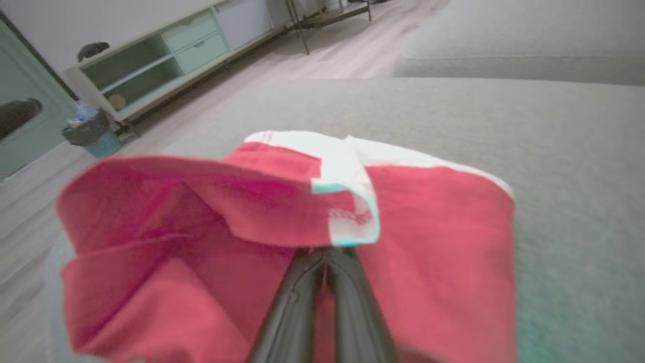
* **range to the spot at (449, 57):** 41cm
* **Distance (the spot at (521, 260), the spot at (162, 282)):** 16cm
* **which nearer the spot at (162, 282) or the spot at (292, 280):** the spot at (292, 280)
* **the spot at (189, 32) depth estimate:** 174cm
